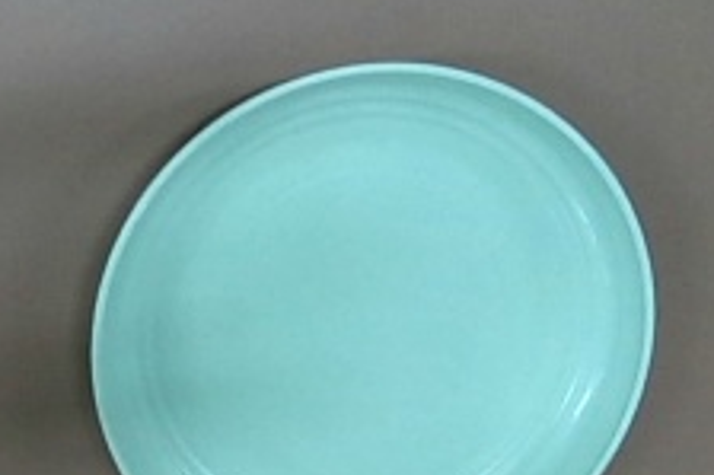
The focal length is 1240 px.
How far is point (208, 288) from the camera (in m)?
0.434
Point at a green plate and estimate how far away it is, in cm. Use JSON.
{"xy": [374, 310], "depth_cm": 44.3}
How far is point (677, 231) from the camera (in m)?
0.451
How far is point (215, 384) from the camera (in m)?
0.444
